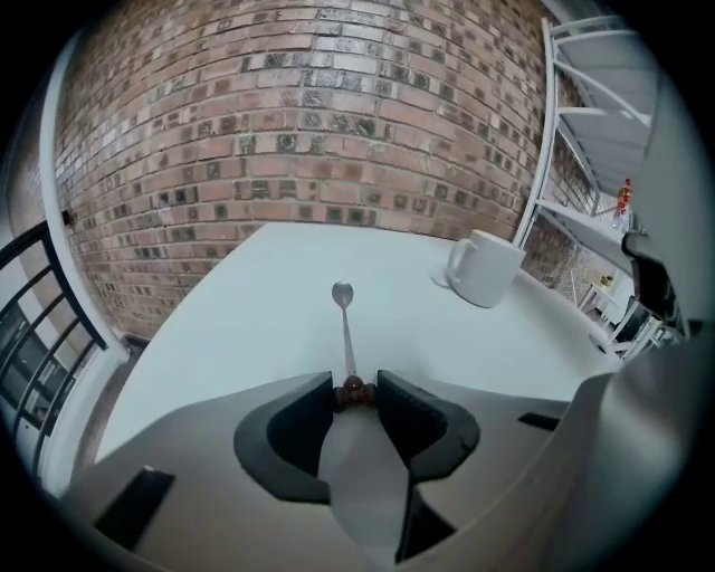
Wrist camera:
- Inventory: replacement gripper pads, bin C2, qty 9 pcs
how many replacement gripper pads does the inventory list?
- The inventory lists 9 pcs.
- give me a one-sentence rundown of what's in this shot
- A fisheye view past a gripper's dark jaws shows a metal spoon and a white mug at a white table against a brick wall, with white shelving on the right and a black railing on the left.
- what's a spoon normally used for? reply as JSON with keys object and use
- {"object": "spoon", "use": "stirring, scooping or eating food and drinks"}
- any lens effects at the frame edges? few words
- Fisheye distortion, dark corners
- closer one? the cup seen at <484, 269> / the surface at <218, 175>
- Looks like the cup seen at <484, 269>.
